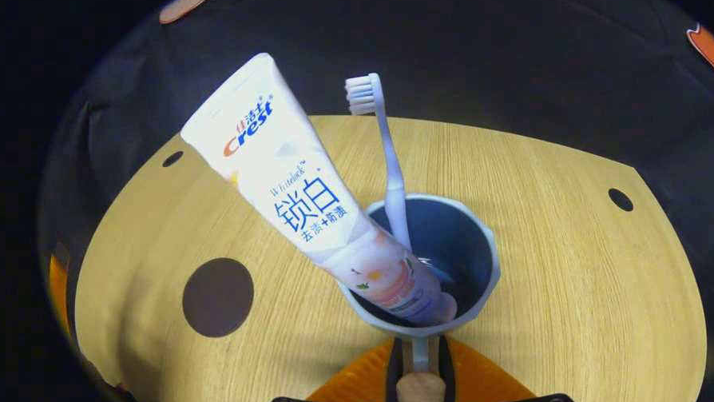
The image puts the dark round coaster at (218, 296) at a depth of 20.9 centimetres.
Measured point to point, the wooden desktop at (591, 304) and the surface at (489, 80) are 33.1 centimetres apart.
The range from the camera to the wooden desktop at (591, 304) is 14.6 centimetres.
From the camera's viewpoint, the closer of the surface at (271, 232) and the surface at (226, 363) is the surface at (226, 363).
The distance from the camera to the surface at (489, 80) is 27.3 centimetres.
The distance from the camera to the surface at (208, 287) is 21.7 centimetres.
The camera is separated from the surface at (374, 337) by 17.0 centimetres.
From the surface at (521, 102) to the dark round coaster at (218, 296) it is 45.6 centimetres.
